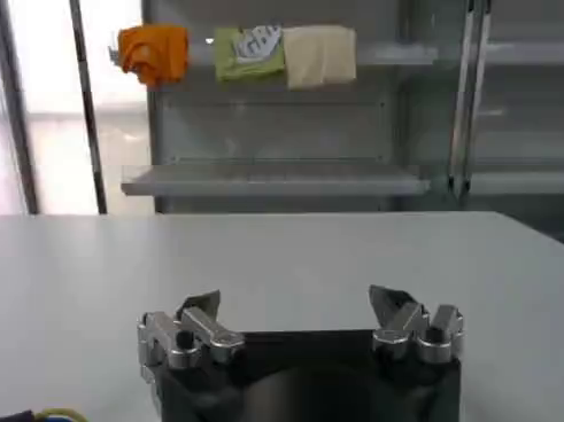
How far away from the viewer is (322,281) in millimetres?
357

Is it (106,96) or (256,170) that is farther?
(106,96)

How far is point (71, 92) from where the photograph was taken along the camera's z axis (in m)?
1.639

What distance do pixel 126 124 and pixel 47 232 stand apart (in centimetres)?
126.8

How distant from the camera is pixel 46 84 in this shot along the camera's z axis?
1.637m

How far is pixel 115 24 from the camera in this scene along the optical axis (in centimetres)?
154.9

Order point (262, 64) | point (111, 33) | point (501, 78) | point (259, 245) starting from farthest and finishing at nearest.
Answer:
1. point (111, 33)
2. point (501, 78)
3. point (262, 64)
4. point (259, 245)

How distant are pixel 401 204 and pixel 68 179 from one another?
4.794ft

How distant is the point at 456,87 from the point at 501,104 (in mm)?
574

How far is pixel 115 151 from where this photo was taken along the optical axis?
166.0 centimetres

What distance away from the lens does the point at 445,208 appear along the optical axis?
3.390ft

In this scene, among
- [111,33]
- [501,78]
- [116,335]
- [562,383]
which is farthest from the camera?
[111,33]

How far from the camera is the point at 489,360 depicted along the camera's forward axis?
0.795 feet

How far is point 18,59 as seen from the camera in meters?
1.617

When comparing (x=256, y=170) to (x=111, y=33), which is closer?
(x=256, y=170)

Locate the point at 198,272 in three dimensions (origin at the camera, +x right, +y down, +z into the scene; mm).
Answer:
(-83, 61, 379)

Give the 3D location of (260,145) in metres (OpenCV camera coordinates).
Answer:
(-0.082, -0.248, 1.444)

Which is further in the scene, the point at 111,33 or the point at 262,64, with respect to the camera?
the point at 111,33

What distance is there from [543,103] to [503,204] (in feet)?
1.283

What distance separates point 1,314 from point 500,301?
0.411 metres

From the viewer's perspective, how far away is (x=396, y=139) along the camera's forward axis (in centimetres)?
141.4

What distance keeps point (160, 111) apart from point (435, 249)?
1.235 meters

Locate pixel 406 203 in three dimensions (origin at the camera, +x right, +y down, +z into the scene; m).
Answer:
(0.462, -0.028, 1.408)
